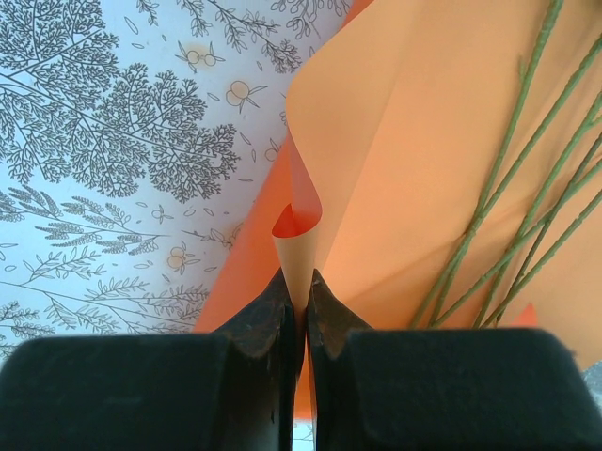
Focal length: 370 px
Can you tell how far the spot at pixel x=582, y=156 is from the camera? Answer in centimeters. Just the number.
29.9
Camera distance of the spot at pixel x=352, y=261? Answer in centimeters. Just the number.
28.6
I'd like the distance from the camera to the spot at pixel x=586, y=108. Answer in centimeters. Just the number.
28.0
